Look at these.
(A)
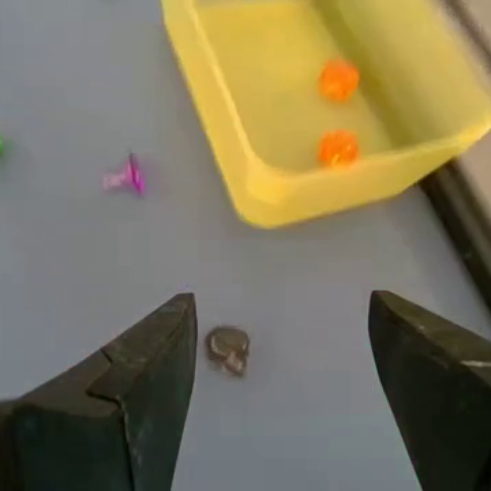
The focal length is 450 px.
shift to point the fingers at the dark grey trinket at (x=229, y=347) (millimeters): 15 left, 63 down
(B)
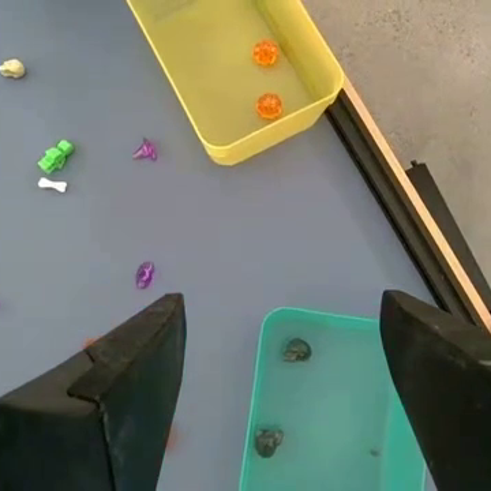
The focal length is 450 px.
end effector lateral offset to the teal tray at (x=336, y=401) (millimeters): 71 right
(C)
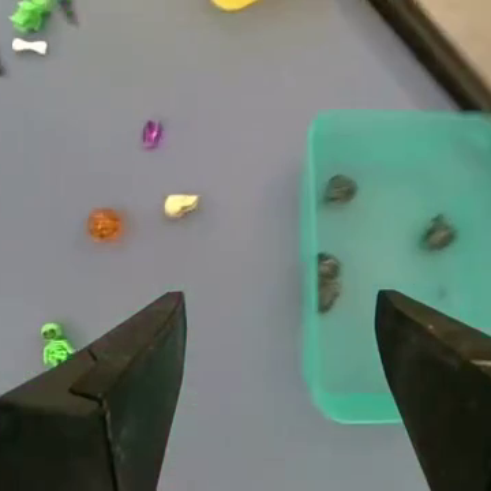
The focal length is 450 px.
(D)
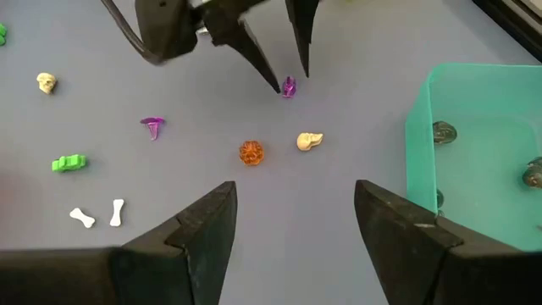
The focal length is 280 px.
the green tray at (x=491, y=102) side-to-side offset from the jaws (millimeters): 179 right
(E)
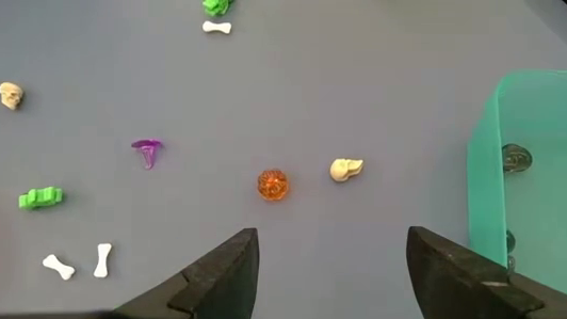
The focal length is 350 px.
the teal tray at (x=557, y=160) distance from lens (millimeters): 246
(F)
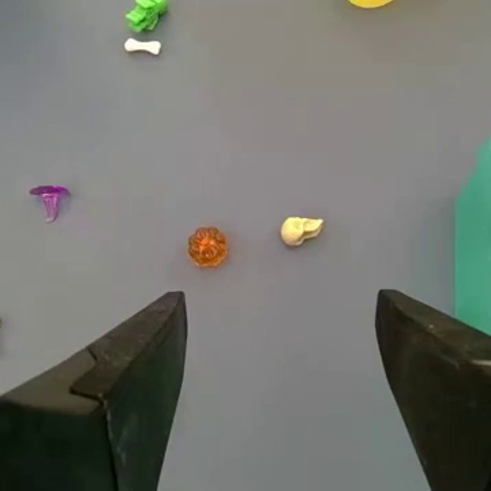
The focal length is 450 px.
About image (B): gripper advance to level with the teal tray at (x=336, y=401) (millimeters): 208
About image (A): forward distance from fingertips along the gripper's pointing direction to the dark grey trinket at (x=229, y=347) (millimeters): 83
